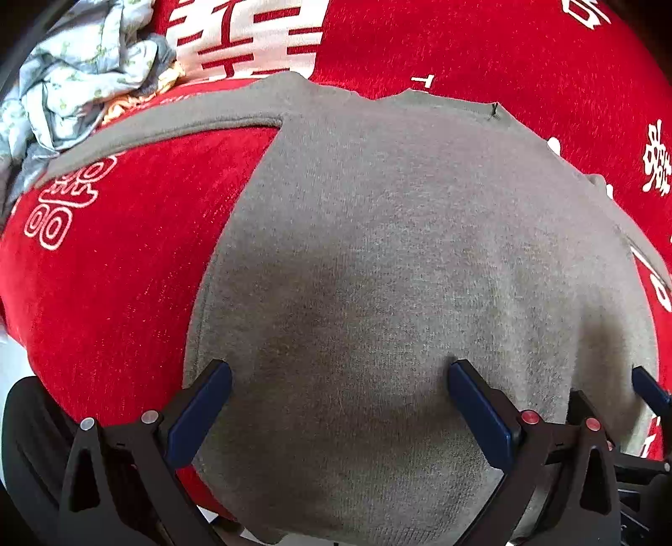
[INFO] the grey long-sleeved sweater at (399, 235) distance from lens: 5.7 in
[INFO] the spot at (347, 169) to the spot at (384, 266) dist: 3.4 in
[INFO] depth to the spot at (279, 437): 3.7 in
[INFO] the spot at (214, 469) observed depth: 3.3 in
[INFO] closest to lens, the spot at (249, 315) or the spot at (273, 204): The spot at (249, 315)
